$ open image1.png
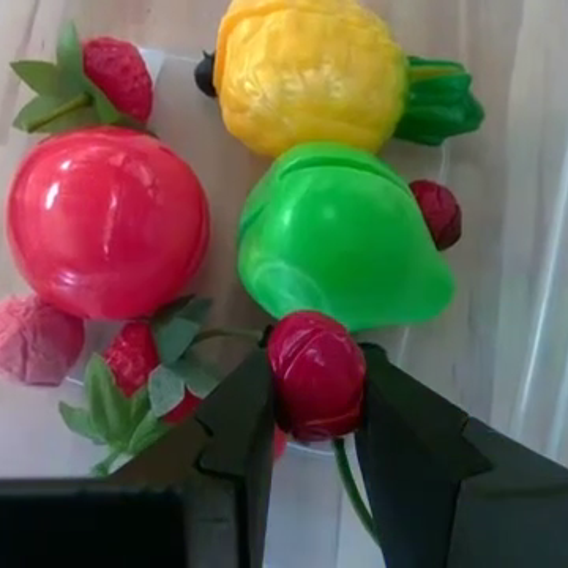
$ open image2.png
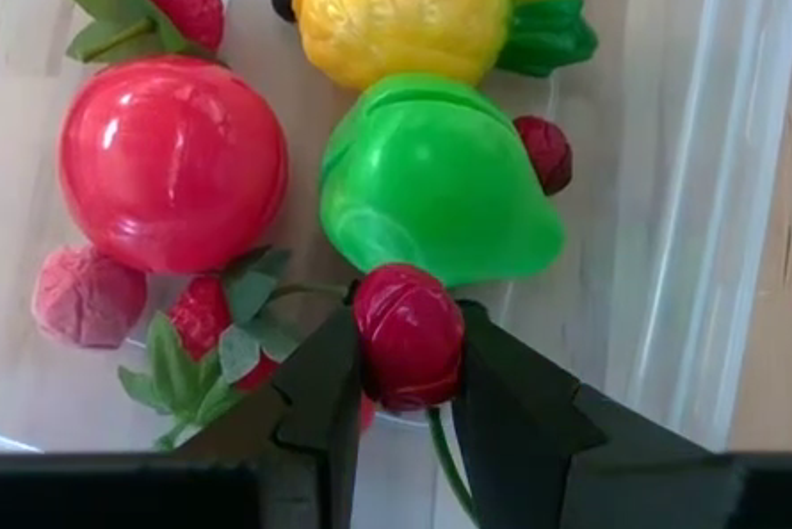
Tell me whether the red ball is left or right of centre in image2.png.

left

